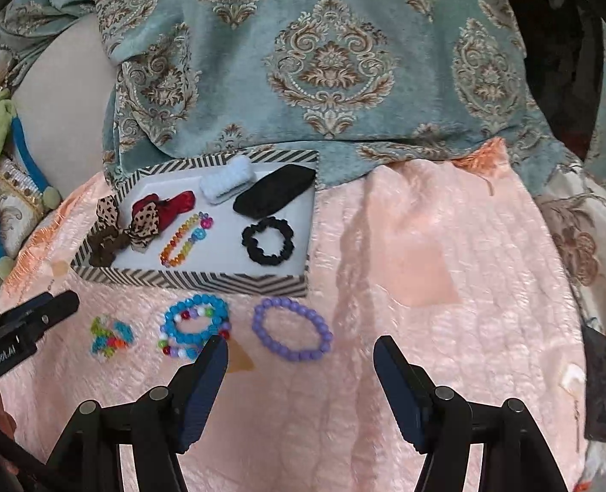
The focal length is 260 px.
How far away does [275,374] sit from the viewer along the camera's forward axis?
0.641ft

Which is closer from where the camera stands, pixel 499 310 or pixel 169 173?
pixel 499 310

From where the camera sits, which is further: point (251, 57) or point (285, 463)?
point (251, 57)

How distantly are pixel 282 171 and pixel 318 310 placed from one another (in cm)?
19.8

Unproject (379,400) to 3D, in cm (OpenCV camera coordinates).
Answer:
(5.5, 10.7, 15.6)

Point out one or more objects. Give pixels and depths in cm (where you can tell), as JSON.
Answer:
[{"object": "teal patterned blanket", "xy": [329, 63], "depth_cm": 36.0}, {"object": "blue bead bracelet", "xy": [194, 324]}, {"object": "striped tray", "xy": [192, 283], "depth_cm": 24.7}, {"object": "purple bead bracelet", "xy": [292, 329]}]

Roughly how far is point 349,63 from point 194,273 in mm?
393

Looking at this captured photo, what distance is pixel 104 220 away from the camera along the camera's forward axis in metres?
0.33

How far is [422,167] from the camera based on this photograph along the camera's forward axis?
353 millimetres

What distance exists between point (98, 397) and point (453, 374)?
0.34 meters

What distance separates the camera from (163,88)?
1.290ft

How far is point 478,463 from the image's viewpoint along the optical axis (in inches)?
4.57

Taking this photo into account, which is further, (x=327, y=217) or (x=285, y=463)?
(x=327, y=217)

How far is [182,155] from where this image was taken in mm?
447

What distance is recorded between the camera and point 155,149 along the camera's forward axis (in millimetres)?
449

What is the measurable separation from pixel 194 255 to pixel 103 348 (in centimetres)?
15.7

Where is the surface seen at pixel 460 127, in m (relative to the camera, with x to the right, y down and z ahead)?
(0.287, -0.225, 0.387)

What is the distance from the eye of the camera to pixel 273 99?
0.39 metres
